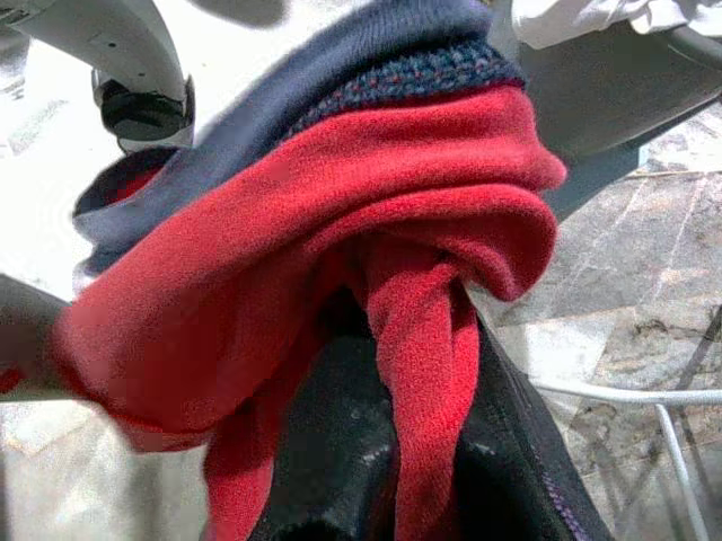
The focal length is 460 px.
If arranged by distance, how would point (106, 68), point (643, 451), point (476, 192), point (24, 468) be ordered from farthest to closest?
1. point (643, 451)
2. point (24, 468)
3. point (106, 68)
4. point (476, 192)

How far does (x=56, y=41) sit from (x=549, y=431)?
1.350 feet

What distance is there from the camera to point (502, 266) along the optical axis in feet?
0.21

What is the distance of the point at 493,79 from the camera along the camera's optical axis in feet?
0.20

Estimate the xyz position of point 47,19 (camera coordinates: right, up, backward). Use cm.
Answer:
(-21.2, 16.5, -31.1)

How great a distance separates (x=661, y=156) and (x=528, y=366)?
63.4cm

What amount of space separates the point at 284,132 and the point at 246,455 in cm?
7.2

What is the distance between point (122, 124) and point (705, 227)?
1.20 m

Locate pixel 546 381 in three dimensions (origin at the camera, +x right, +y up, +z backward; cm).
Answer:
(33.8, -21.4, -83.4)

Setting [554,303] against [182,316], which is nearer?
[182,316]

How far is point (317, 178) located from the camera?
0.202ft

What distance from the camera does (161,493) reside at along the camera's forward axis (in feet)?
2.31

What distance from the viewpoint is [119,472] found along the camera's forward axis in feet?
2.29

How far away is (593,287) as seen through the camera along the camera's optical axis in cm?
94.7

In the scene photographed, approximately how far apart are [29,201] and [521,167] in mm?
939

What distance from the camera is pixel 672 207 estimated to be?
3.443 ft

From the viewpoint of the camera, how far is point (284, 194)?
63 millimetres

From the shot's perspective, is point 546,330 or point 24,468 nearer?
point 24,468

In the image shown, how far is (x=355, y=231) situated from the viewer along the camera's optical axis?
0.203 ft

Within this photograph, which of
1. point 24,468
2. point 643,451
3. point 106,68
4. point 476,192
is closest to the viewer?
point 476,192

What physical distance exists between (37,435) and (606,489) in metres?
0.97

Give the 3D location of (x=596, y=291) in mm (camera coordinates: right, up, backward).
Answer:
(486, -56, -945)

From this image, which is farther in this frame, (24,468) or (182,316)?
(24,468)
